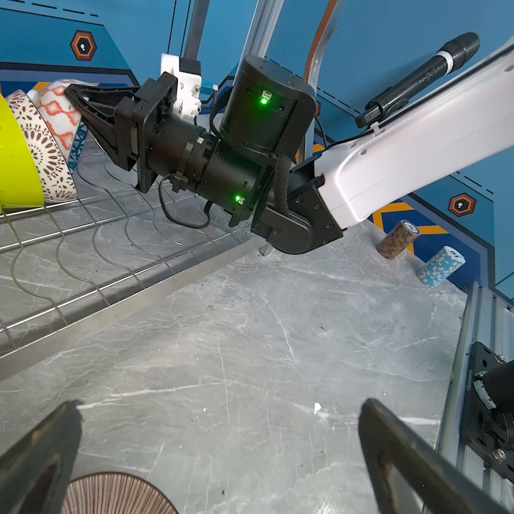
**Question:** Would turning the camera to the right make the brown-and-white patterned bowl at (43, 150) drift toward the edge of the frame?
(A) no
(B) yes
**Answer:** (B)

**Question:** If this photo were mirrored left to right, would the part of the striped bowl at (119, 494) end up on the right half?
(A) yes
(B) no
**Answer:** (A)

